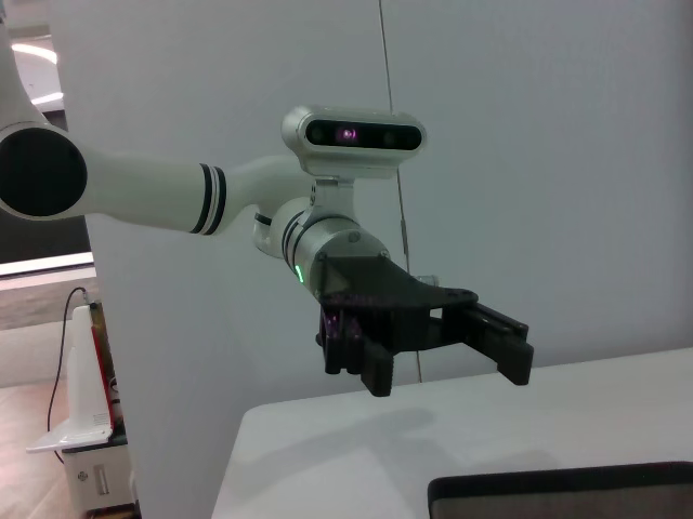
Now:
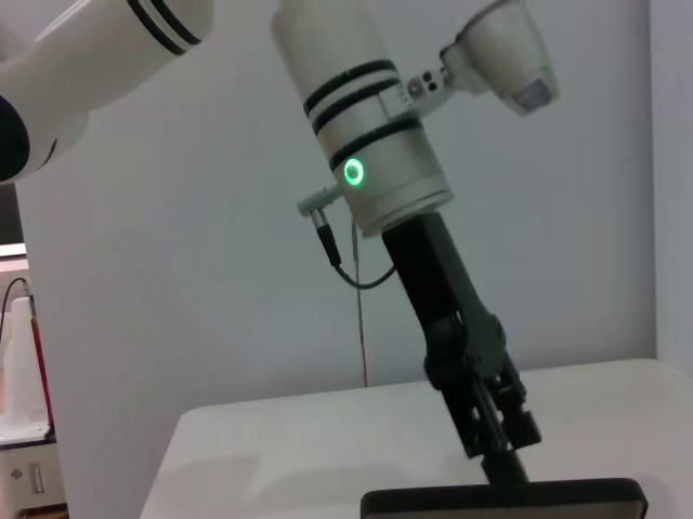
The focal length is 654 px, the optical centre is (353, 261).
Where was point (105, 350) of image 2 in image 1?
[170, 353]
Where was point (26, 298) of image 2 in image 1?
[86, 307]
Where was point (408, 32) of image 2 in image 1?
[451, 32]
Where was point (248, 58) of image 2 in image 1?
[296, 67]
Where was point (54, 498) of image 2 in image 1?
[118, 499]
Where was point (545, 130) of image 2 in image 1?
[592, 121]
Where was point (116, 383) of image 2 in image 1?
[182, 384]
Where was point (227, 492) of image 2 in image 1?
[296, 484]
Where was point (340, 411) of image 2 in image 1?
[398, 406]
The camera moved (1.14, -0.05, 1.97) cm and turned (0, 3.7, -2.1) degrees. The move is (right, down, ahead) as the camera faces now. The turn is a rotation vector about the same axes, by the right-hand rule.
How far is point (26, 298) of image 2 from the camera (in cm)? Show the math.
Match in image 1: (86, 307)
Lens distortion: small
Corrected for the turn = (86, 307) rotated by (0, -3.7, 2.1) degrees = (34, 297)
Disparity in x = 34 − 26 = 8 px, too small to triangulate
Depth ≈ 200.2 cm
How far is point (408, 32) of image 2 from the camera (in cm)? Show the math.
Match in image 1: (451, 32)
Lens distortion: small
Corrected for the turn = (451, 32) rotated by (0, -3.7, 2.1) degrees = (416, 37)
Disparity in x = 416 − 408 = 8 px, too small to triangulate
Depth ≈ 78.2 cm
